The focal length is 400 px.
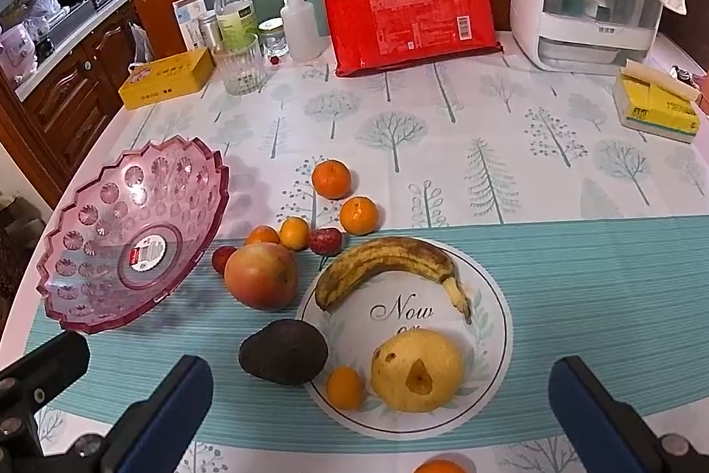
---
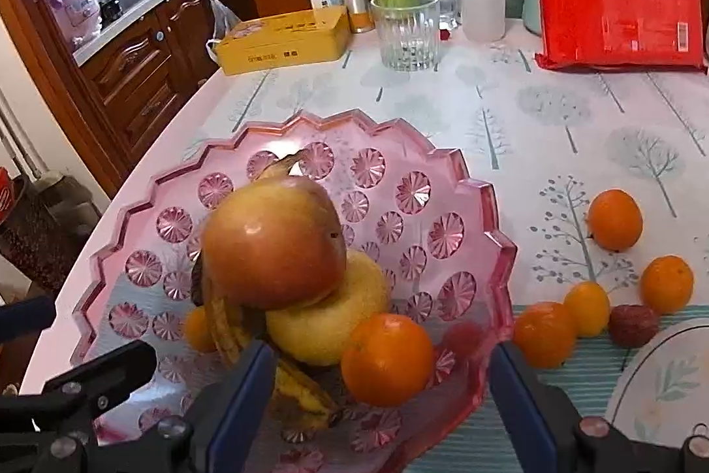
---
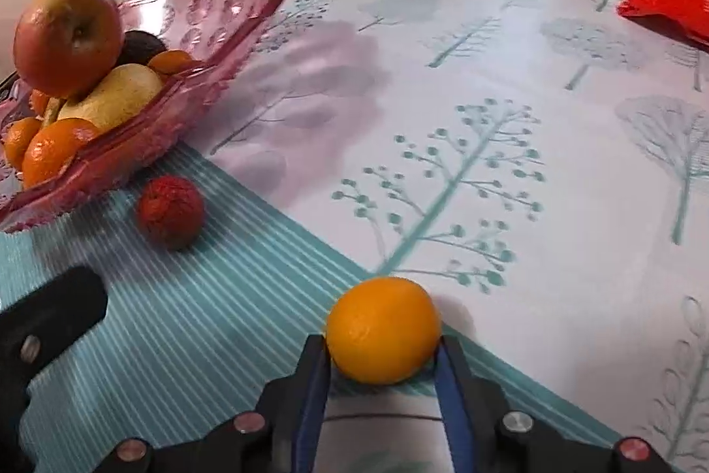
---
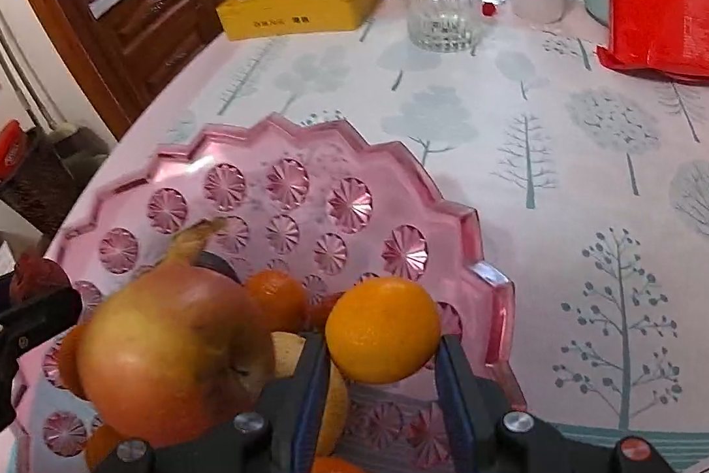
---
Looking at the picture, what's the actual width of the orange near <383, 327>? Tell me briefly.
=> Best guess: 3.3 cm.
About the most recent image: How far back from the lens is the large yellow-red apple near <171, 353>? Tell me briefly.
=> Close to 9.3 cm.
